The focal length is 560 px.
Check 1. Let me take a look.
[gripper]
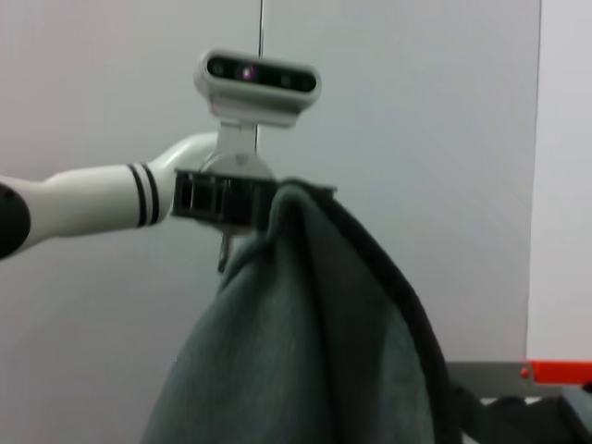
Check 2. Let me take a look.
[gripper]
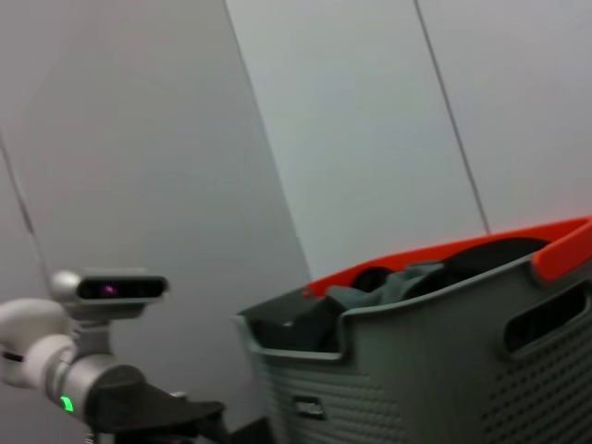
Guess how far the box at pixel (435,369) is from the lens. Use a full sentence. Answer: The camera is separated from the box at pixel (435,369) by 375 mm.
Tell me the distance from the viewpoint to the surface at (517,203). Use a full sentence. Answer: Relative to the camera, the surface at (517,203) sits at a depth of 587 mm.
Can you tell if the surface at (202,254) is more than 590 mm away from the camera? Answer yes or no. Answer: Yes
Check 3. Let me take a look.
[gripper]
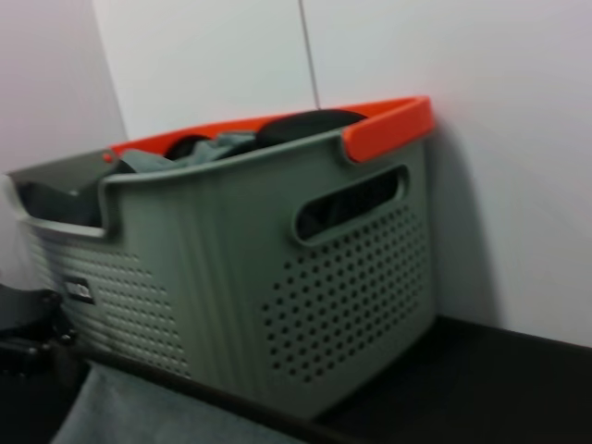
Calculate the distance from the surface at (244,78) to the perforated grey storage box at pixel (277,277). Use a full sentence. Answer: In the real scene, the surface at (244,78) and the perforated grey storage box at pixel (277,277) are separated by 347 mm, point to point.
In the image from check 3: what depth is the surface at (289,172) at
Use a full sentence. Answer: From the lens, the surface at (289,172) is about 318 mm away.
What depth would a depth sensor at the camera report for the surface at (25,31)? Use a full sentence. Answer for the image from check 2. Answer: From where the picture was taken, the surface at (25,31) is about 810 mm away.
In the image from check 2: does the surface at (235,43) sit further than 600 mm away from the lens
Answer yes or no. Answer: Yes
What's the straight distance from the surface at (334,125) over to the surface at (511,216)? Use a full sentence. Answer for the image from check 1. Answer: The estimated distance from the surface at (511,216) to the surface at (334,125) is 305 mm.
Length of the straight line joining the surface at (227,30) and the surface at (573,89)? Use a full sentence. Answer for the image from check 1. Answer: distance from the surface at (227,30) to the surface at (573,89) is roughly 483 mm
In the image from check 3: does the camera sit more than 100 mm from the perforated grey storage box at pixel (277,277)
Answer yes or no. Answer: Yes
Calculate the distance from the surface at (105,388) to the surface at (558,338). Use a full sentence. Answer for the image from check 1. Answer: The direct distance between the surface at (105,388) and the surface at (558,338) works out to 601 mm.
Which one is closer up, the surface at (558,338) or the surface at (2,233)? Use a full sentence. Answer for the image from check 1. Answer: Comparing the surface at (558,338) and the surface at (2,233), the smaller distance from the camera belongs to the surface at (2,233).
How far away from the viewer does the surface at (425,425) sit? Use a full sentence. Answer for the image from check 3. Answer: Looking through the camera, the surface at (425,425) is about 355 mm away.
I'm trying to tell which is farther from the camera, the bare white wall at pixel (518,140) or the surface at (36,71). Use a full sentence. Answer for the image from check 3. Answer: Between the bare white wall at pixel (518,140) and the surface at (36,71), the greater distance from the camera belongs to the surface at (36,71).
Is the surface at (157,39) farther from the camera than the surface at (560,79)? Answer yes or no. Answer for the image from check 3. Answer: Yes
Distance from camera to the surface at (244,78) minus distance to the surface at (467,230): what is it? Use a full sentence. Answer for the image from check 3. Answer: Subtracting the depth of the surface at (467,230) from that of the surface at (244,78) gives 176 mm.
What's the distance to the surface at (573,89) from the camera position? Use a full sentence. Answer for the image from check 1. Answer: The surface at (573,89) appears at a camera distance of 786 mm.
